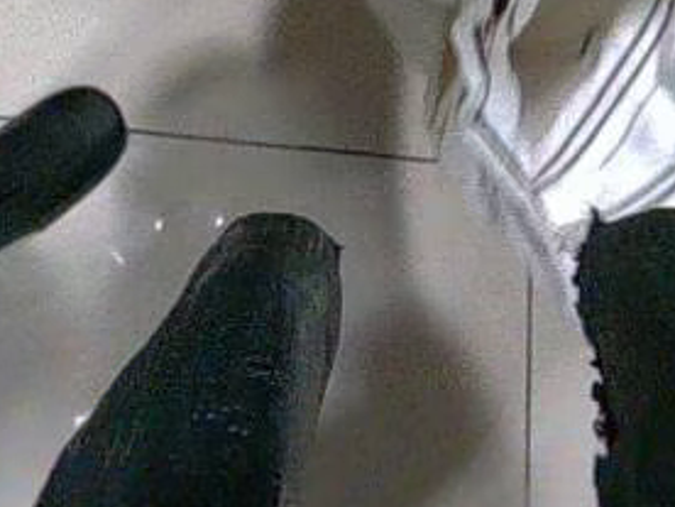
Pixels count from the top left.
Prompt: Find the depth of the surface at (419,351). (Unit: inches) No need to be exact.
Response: Depth: 26 inches.

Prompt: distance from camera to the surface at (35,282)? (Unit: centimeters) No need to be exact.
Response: 66 centimeters, roughly.

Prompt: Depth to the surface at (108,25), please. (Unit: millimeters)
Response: Roughly 678 millimeters.

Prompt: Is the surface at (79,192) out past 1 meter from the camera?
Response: no

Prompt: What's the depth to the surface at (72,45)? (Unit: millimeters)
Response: Approximately 678 millimeters.

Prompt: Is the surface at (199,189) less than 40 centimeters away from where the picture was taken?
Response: no

